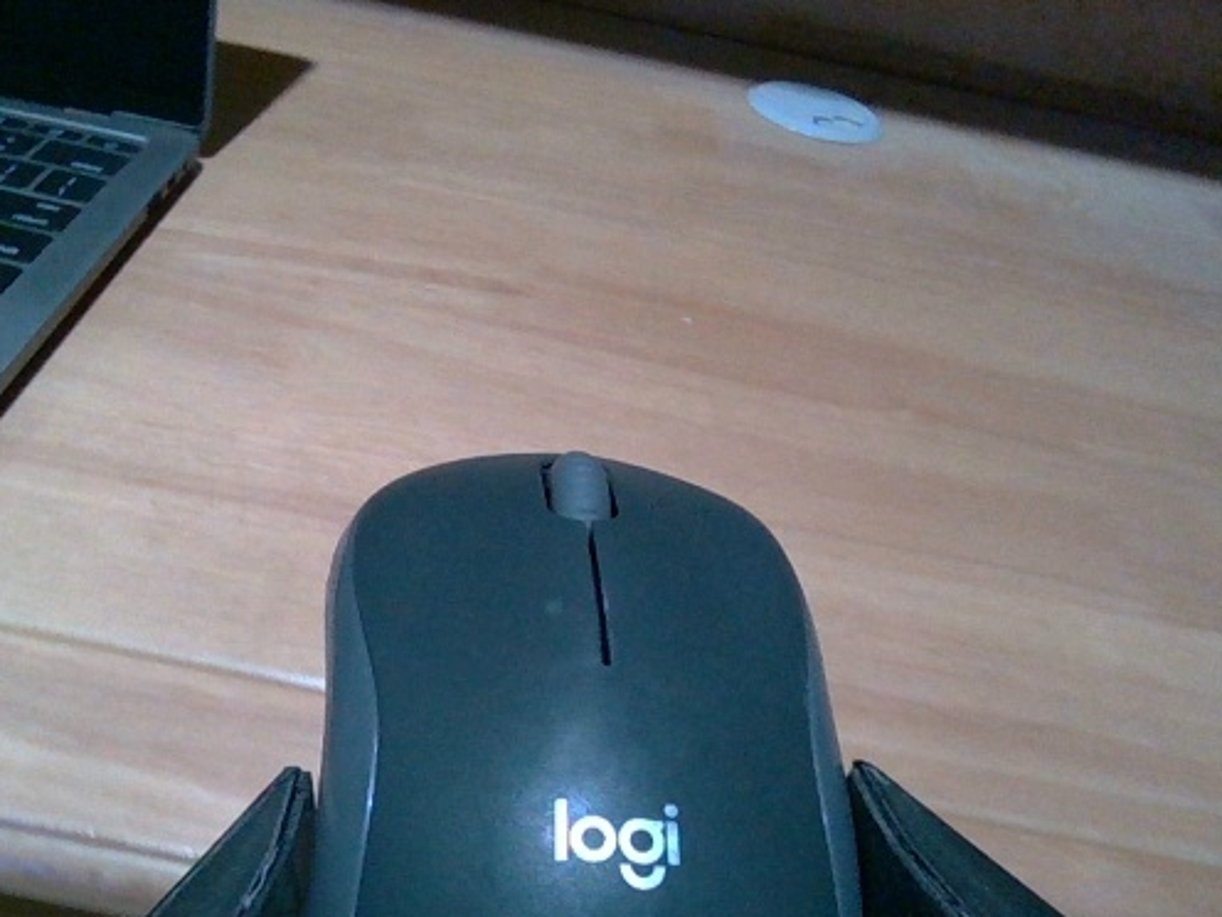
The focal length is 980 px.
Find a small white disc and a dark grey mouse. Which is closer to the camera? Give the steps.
Small white disc: pixel (814, 114), depth ≈ 46.9 cm
Dark grey mouse: pixel (587, 797), depth ≈ 8.7 cm
Depths: 8.7 < 46.9
Answer: dark grey mouse
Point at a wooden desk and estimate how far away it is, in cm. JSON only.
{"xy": [513, 304], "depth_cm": 30.6}
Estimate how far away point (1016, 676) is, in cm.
22.4
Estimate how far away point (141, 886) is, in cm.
16.2
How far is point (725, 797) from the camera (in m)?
0.090
